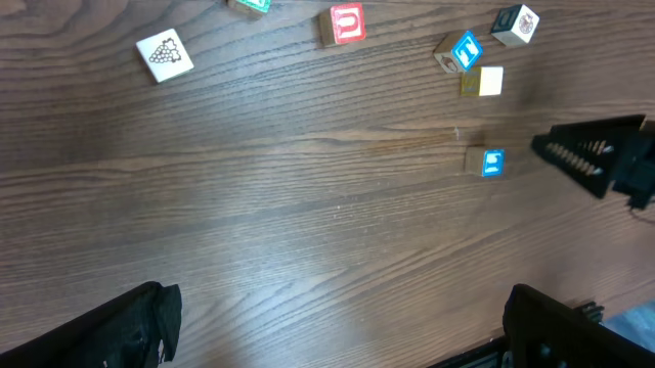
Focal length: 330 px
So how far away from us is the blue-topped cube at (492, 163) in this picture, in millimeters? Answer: 393 mm
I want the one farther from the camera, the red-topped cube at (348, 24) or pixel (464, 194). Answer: pixel (464, 194)
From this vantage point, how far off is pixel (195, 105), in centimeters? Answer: 29.2 cm
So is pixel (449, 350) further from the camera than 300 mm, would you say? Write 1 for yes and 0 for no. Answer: 1
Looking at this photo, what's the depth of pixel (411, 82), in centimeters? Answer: 36.1 cm
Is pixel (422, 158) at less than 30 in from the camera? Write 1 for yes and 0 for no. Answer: 1
